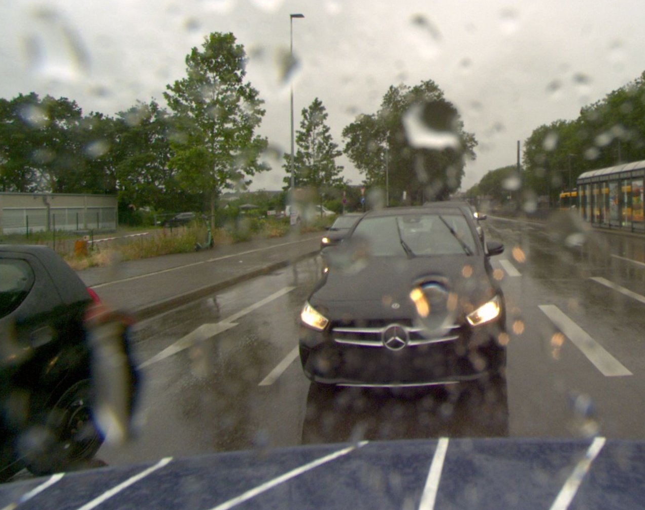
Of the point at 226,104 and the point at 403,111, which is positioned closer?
the point at 226,104

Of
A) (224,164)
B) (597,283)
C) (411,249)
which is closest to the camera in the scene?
(411,249)

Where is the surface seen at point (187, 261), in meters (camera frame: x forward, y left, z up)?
(15.49, 3.74, -0.11)

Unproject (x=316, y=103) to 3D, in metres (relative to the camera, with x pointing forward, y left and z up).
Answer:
(30.31, 0.14, 9.84)

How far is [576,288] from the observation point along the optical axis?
310 inches

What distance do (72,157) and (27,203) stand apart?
16234 millimetres

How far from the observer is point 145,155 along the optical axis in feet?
196

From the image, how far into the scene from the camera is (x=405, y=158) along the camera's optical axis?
184 feet

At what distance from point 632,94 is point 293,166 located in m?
46.3

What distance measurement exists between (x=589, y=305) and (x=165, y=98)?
18079 millimetres

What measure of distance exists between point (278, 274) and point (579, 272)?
769cm

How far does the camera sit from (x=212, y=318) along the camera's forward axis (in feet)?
27.1

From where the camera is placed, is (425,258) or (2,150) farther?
(2,150)

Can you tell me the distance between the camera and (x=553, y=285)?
842 centimetres

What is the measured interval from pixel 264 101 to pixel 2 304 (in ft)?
59.9

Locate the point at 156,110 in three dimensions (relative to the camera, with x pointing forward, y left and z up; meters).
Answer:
(63.66, 19.53, 18.20)

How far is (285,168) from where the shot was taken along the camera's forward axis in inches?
1242

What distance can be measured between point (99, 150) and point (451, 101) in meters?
44.3

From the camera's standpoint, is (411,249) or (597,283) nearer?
(411,249)

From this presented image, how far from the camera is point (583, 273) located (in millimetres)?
9460

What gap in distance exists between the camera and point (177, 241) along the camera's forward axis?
17029 millimetres

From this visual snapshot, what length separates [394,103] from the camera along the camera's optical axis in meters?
58.9

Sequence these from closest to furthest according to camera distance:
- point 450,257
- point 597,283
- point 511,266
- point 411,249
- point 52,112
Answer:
point 450,257
point 411,249
point 597,283
point 511,266
point 52,112
